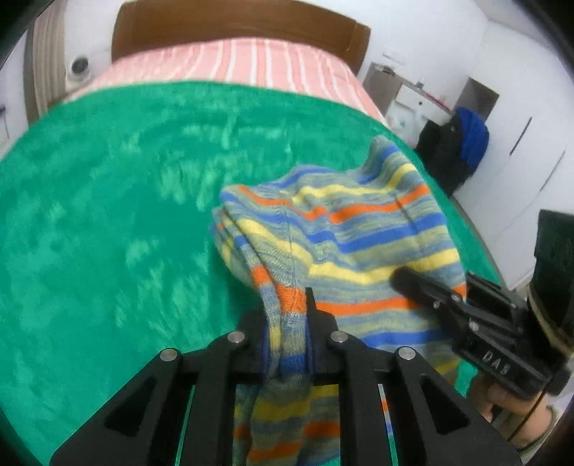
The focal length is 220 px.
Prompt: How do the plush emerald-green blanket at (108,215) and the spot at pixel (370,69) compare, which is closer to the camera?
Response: the plush emerald-green blanket at (108,215)

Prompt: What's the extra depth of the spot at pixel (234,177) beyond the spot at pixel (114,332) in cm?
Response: 17.1cm

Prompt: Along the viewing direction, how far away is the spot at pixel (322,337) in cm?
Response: 7.4cm

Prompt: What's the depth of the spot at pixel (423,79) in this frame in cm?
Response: 127.0cm

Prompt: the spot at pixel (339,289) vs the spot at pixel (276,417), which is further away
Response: the spot at pixel (339,289)

